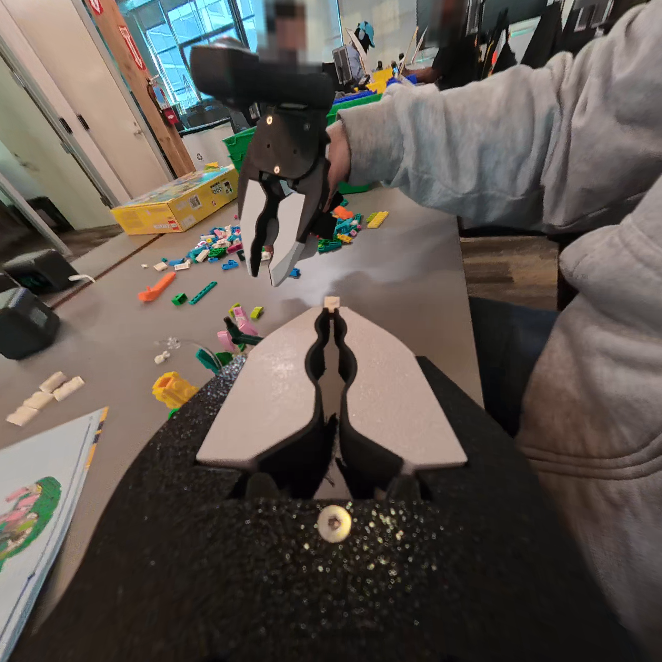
estimated depth of the surface at (x=56, y=253)	471 millimeters.
z offset the yellow set box at (x=175, y=208) from the surface at (x=31, y=365)	243 millimeters.
distance the grey table at (x=387, y=258) to the surface at (x=410, y=590)	326 millimeters.
the grey table at (x=387, y=258) or the surface at (x=250, y=593) farther away	The grey table at (x=387, y=258).
